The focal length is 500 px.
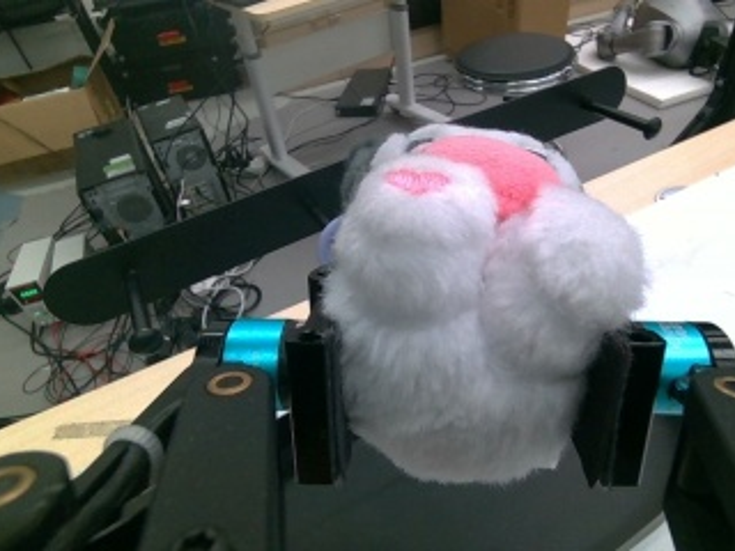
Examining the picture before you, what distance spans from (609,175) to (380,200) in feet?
1.721

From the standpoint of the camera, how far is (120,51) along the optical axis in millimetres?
2304

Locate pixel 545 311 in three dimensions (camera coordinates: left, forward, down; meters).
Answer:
(-0.026, 0.071, 0.005)

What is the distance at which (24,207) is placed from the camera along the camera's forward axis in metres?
1.977

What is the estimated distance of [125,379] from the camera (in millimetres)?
409

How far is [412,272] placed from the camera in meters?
0.074

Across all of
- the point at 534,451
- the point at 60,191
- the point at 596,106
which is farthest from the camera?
the point at 60,191

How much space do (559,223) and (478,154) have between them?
0.023 metres

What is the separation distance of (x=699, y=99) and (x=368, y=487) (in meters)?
2.231

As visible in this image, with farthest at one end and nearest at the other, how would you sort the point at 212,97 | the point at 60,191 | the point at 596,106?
the point at 212,97
the point at 60,191
the point at 596,106

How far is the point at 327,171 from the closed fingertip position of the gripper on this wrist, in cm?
9.2

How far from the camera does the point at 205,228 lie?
0.580ft

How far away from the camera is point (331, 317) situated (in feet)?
0.274

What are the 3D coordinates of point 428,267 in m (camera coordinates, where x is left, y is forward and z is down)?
(-0.009, 0.073, -0.001)

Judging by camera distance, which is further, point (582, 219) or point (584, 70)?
point (584, 70)

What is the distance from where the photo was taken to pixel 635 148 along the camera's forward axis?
5.610ft

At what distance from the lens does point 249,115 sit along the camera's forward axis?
2.302 m

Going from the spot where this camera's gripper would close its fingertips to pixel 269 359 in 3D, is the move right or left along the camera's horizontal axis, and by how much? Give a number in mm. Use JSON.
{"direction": "left", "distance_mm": 34}

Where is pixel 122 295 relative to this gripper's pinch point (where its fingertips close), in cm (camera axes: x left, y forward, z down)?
(10.1, 6.3, -0.1)

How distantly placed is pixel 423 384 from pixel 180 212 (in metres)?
1.469

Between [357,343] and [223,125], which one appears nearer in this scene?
[357,343]

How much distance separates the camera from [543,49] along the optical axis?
49.77 inches

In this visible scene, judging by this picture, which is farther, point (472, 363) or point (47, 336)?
point (47, 336)

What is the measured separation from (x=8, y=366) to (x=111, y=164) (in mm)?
596

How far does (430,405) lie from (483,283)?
0.067ft

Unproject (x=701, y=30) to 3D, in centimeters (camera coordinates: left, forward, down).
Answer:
(-135.2, 190.7, -99.2)

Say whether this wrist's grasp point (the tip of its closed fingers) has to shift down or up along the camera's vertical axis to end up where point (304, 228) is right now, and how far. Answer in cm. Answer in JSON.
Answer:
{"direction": "up", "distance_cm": 2.5}
